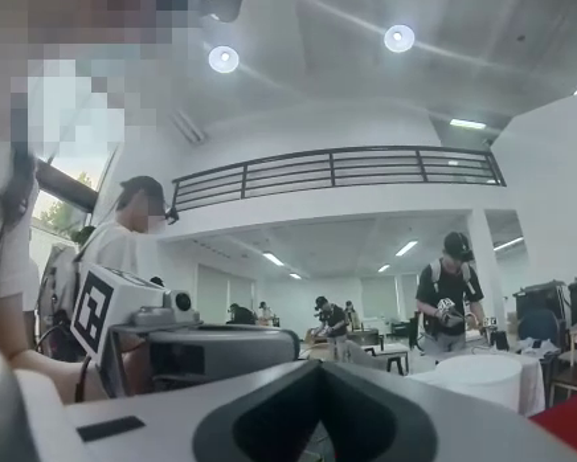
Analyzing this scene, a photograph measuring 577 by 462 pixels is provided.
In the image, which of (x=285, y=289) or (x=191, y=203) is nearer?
(x=191, y=203)

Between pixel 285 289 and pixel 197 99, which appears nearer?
pixel 197 99

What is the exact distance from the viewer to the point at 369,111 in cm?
343.9

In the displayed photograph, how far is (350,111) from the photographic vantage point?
139.02 inches

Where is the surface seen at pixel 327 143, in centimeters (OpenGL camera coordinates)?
(62.4, 151.9, -335.6)

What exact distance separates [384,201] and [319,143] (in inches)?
62.54

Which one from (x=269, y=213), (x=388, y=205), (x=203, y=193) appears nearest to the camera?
(x=388, y=205)

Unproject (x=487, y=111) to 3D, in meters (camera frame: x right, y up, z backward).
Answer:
(4.152, 2.944, -2.898)

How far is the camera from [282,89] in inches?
143.19

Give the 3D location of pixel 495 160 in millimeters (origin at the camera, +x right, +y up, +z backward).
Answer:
(3345, 1387, -2270)

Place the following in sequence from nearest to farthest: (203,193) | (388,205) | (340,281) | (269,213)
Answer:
(388,205) → (269,213) → (203,193) → (340,281)

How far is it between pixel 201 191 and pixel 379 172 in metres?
3.062

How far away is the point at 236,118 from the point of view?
4.126m

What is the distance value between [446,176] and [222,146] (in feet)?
13.377

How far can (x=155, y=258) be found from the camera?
3.276 meters

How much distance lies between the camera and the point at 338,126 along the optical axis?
3.456 meters

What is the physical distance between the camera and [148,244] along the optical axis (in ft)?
10.446

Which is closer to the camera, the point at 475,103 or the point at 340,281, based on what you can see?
the point at 475,103

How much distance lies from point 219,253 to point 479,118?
7103 millimetres

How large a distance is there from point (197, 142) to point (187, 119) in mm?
605

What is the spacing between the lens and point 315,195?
2.865 meters

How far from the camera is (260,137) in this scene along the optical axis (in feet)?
12.435

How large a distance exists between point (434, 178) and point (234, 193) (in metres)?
3.266
